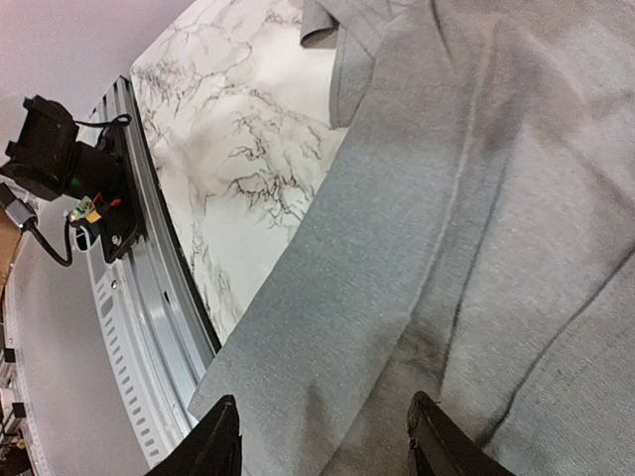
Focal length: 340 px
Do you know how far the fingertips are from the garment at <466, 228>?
11 cm in a straight line.
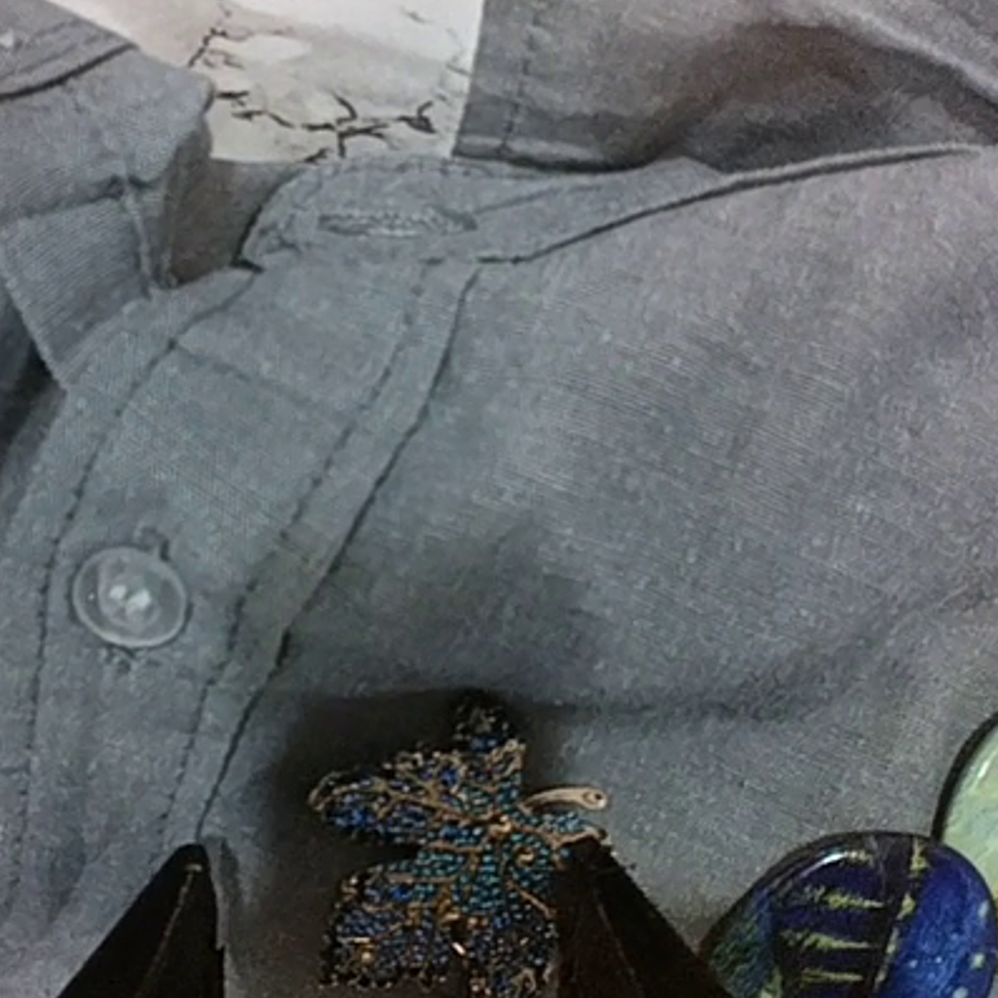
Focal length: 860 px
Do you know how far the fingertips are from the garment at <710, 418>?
7 cm in a straight line.
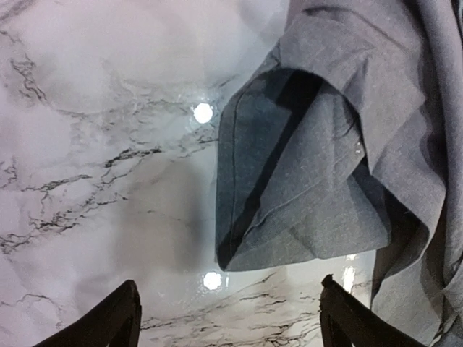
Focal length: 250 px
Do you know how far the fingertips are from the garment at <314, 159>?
7 cm in a straight line.
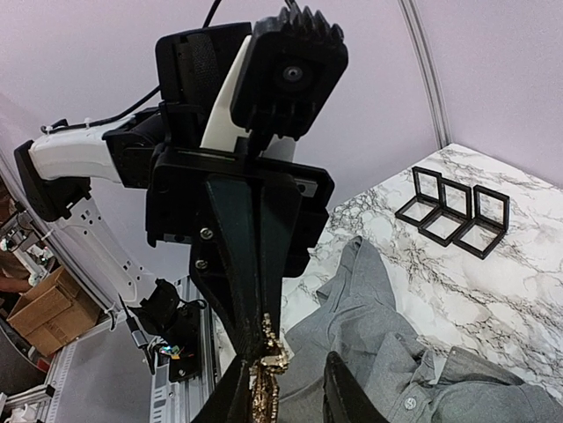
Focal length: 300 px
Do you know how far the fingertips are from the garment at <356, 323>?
31 cm in a straight line.
